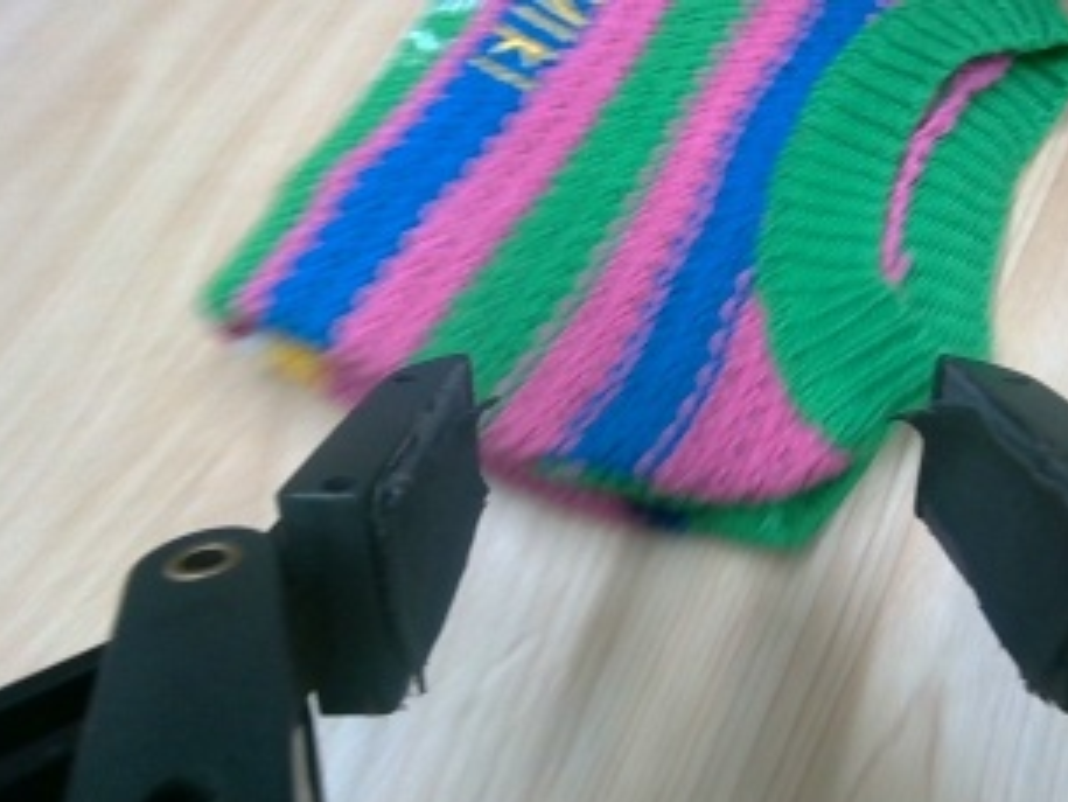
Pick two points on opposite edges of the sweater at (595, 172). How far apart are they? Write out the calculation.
Real size ≈ 14.9 cm
Edge pixels: (369, 89), (990, 317)
Size in the image = √((990 - 369)² + (317 - 89)²) = 662 px
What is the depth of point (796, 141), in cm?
15.8
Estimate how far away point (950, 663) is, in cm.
13.1
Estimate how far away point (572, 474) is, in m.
0.141
